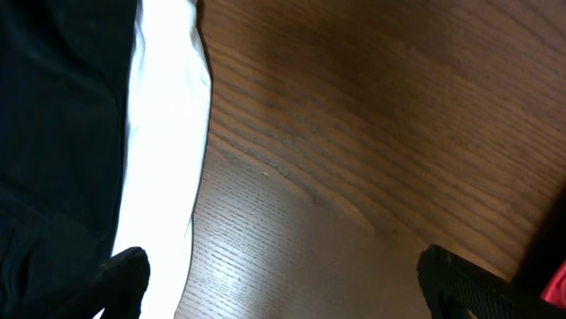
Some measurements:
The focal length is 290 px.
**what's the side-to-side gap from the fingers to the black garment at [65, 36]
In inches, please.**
6.1 in left

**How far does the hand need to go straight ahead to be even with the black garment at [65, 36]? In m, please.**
0.148 m

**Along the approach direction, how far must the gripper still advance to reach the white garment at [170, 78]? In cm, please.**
15.1 cm

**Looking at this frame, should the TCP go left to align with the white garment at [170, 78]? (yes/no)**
yes

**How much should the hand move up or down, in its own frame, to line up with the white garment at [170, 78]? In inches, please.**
1.3 in up

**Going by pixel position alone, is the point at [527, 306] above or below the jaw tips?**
below

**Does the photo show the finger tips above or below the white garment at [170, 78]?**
below

